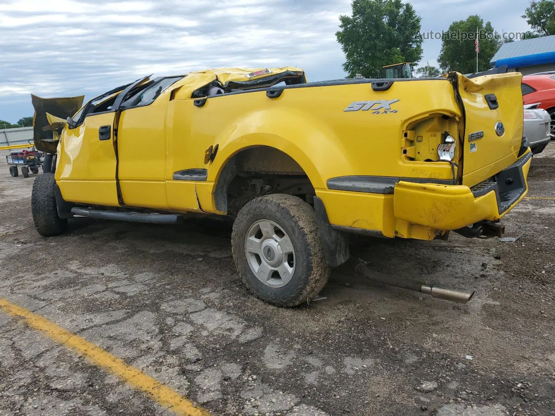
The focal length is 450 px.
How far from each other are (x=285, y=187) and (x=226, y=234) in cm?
190

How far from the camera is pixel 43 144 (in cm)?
713

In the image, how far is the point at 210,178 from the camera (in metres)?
3.60

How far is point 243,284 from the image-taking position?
151 inches

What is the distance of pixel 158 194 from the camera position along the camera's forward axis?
4133 mm

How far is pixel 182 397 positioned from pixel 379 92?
2.07m

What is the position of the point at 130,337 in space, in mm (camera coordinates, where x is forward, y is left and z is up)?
(3016, 991, -874)

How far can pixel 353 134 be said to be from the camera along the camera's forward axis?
282 cm

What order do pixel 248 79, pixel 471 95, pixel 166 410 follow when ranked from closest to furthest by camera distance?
pixel 166 410
pixel 471 95
pixel 248 79

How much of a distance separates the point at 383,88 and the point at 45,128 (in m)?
6.22

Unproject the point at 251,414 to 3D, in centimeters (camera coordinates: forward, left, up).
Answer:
(219, 13, -102)

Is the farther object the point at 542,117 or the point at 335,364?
the point at 542,117

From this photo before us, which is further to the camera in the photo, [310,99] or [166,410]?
[310,99]

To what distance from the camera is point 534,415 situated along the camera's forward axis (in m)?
2.07

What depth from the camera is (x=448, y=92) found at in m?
2.56

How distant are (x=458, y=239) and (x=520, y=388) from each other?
102 inches

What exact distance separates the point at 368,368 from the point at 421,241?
2279 millimetres

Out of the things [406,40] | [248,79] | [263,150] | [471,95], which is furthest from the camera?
[406,40]

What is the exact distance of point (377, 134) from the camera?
8.90 ft

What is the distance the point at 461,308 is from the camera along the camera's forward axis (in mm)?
3182

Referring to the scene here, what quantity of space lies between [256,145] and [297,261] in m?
0.89

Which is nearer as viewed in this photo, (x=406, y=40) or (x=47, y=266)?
(x=47, y=266)

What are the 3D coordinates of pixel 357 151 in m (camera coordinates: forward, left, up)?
(2.82, -0.50, 0.36)
